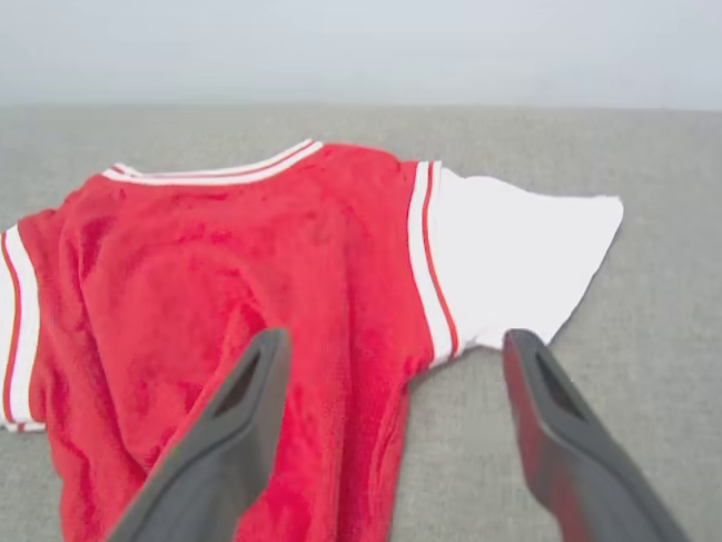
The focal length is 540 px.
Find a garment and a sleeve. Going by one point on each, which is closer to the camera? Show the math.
Garment: pixel (73, 340), depth ≈ 28.8 cm
Sleeve: pixel (513, 243), depth ≈ 32.7 cm
Depths: 28.8 < 32.7
Answer: garment
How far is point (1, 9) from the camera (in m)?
0.59
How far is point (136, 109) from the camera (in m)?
0.48
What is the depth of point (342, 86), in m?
0.61
